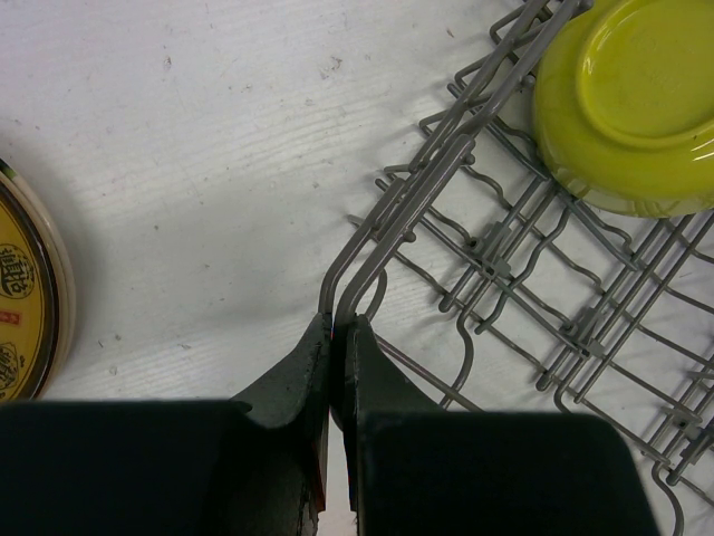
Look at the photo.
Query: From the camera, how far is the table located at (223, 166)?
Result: 20.0cm
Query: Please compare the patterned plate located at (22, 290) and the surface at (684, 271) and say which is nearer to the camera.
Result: the patterned plate located at (22, 290)
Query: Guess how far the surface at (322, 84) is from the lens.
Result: 20.3cm
